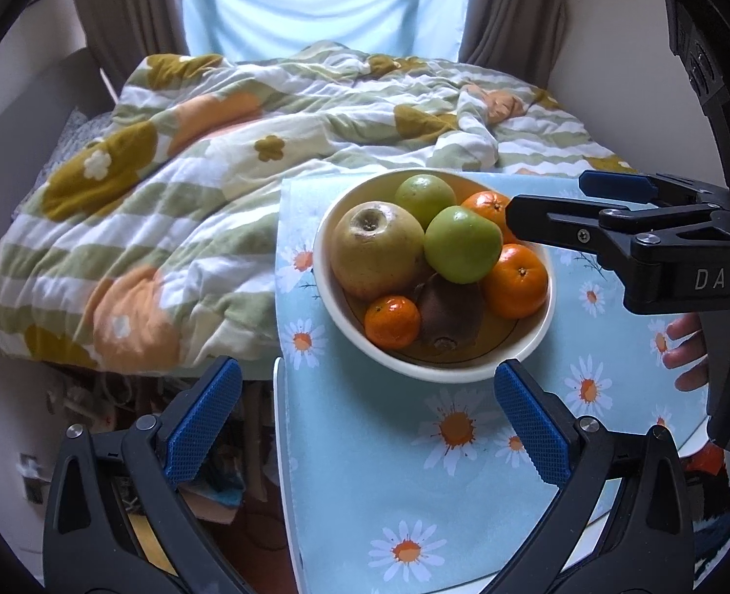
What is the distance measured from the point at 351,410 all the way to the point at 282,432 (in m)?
0.05

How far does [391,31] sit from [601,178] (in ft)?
4.66

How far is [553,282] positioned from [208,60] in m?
0.97

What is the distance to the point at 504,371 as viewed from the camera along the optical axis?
0.10 meters

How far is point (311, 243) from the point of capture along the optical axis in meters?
0.27

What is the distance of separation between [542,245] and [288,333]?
0.744ft

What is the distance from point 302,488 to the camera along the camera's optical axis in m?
0.17

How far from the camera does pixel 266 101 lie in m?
0.64

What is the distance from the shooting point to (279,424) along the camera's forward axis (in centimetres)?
17.1

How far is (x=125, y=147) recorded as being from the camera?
0.46 metres

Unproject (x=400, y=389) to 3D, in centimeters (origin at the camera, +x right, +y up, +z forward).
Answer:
(2.6, -6.7, 21.0)

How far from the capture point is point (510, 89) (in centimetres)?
81.7

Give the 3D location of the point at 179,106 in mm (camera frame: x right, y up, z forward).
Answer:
(-452, 445, 513)

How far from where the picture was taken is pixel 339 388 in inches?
8.17

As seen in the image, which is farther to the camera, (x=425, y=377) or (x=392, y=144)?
(x=392, y=144)

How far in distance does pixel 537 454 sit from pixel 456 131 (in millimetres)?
658

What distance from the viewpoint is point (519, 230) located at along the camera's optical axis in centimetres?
10.9

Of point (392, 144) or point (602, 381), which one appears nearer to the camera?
point (602, 381)

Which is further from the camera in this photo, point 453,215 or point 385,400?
point 385,400

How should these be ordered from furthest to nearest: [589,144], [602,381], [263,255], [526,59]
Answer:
[526,59]
[589,144]
[263,255]
[602,381]

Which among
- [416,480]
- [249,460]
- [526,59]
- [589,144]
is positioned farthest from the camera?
[526,59]

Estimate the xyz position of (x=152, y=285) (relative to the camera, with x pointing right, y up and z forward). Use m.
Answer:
(-0.388, 0.014, 0.451)

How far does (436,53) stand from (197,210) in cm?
138.2
